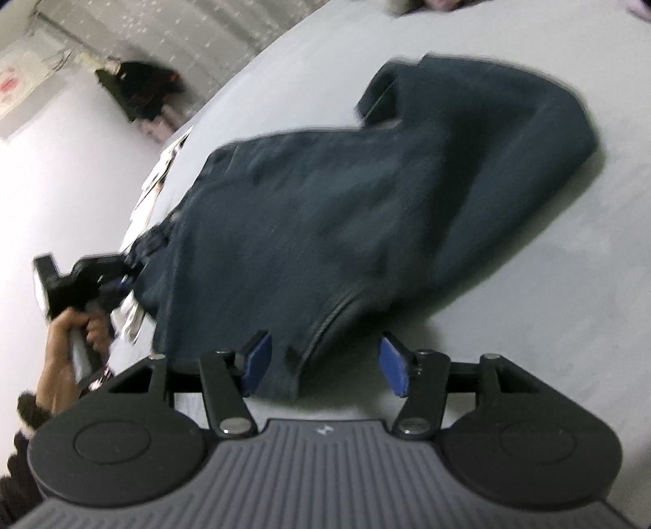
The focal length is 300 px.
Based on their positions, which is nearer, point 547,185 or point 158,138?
point 547,185

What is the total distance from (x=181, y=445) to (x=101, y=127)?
2858mm

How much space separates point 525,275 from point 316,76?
1.694ft

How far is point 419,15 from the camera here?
1.218ft

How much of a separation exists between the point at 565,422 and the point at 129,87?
2893 millimetres

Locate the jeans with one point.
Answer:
[346, 212]

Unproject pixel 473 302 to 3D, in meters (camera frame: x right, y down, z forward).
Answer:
(0.084, 0.021, 0.160)

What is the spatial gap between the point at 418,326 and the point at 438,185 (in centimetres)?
8.4

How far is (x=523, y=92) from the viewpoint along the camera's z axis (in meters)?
0.159

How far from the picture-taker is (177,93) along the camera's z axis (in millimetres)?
2211

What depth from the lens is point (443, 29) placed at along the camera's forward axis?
11.95 inches

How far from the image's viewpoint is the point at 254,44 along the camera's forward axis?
1898mm

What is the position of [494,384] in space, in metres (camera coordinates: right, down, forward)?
(0.047, 0.033, 0.072)

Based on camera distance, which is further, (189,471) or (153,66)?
(153,66)

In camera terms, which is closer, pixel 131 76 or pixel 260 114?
pixel 260 114

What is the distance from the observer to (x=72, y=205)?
1546 millimetres

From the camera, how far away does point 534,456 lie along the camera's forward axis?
0.040 metres

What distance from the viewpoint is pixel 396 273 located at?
6.48 inches
